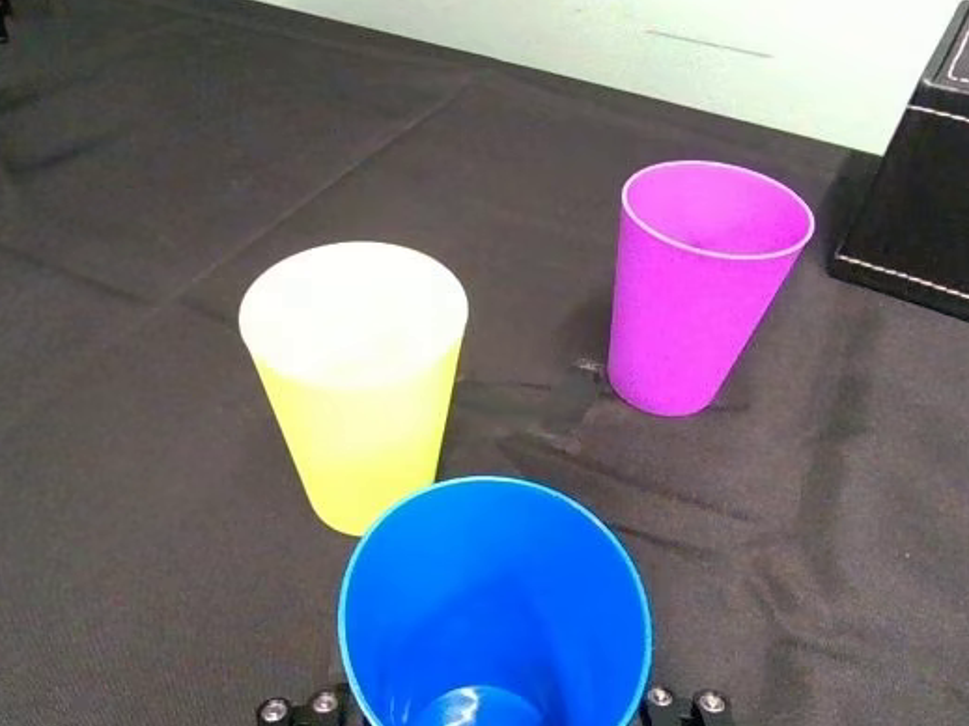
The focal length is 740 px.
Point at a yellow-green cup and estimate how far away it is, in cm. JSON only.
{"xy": [350, 323], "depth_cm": 23.5}
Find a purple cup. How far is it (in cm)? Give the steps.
Position in the image: (716, 234)
Edge pixels: (612, 387), (742, 169)
Apparent span = √((742 − 612)² + (387 − 169)²) = 254 px
Actual span ≈ 9.3 cm
Depth = focal length × actual span / apparent span = 740 × 9.3 / 254 = 27.1 cm
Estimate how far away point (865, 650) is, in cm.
22.4
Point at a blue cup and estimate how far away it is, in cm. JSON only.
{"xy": [495, 620], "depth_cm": 18.2}
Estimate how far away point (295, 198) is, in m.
0.404
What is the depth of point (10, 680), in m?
0.214
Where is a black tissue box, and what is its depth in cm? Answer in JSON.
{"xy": [936, 239], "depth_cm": 32.3}
